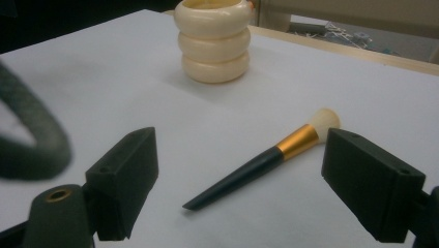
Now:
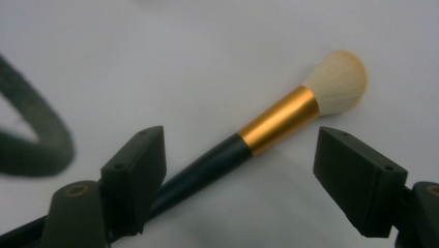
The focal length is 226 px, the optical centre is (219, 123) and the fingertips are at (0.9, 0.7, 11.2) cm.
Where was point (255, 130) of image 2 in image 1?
[285, 144]
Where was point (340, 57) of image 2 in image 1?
[325, 111]
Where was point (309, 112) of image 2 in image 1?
[313, 137]
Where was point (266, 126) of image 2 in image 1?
[291, 142]
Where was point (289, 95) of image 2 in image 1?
[301, 128]
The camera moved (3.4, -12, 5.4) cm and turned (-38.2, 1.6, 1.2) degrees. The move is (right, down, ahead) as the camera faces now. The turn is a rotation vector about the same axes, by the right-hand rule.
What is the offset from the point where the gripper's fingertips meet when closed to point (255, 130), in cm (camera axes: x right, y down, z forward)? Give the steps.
In image 1: (285, 144)
Lens distortion: small
With the camera's turn undone = (285, 144) rotated by (38.2, -1.6, -1.2) degrees = (288, -24)
Shift in y = -24 - 130 = -154 px
Pixels from centre = -24 - 123 = -147 px
Depth = (focal length × move down - pixels from centre × move ahead) / shift = (226 × (-12) - (-147) × 5.4) / (-154) = (-2712 - (-793.8)) / (-154) = -1918.2 / (-154) = 12.5 cm
Right of the camera = (x - centre x) × depth / focal length = (255 - 219) × 12.5 / 226 = 2.0 cm
Down from the camera = (y - centre y) × depth / focal length = (130 - 123) × 12.5 / 226 = 0.4 cm
From the fingertips = (right, down, depth) - fingertips = (2.0, 0.4, 12.5) - (0.9, 0.7, 11.2) = (1.1, -0.3, 1.3) cm
Between the fingers? maybe
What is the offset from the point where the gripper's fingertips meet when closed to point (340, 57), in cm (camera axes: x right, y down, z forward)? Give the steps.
In image 1: (325, 111)
Lens distortion: small
With the camera's turn undone = (325, 111) rotated by (38.2, -1.6, -1.2) degrees = (348, -77)
Shift in y = -77 - 57 = -134 px
Pixels from centre = -77 - 123 = -200 px
Depth = (focal length × move down - pixels from centre × move ahead) / shift = (226 × (-12) - (-200) × 5.4) / (-134) = (-2712 - (-1080)) / (-134) = -1632 / (-134) = 12.2 cm
Right of the camera = (x - centre x) × depth / focal length = (340 - 219) × 12.2 / 226 = 6.5 cm
Down from the camera = (y - centre y) × depth / focal length = (57 - 123) × 12.2 / 226 = -3.6 cm
From the fingertips = (right, down, depth) - fingertips = (6.5, -3.6, 12.2) - (0.9, 0.7, 11.2) = (5.6, -4.3, 1.0) cm
Between the fingers? no
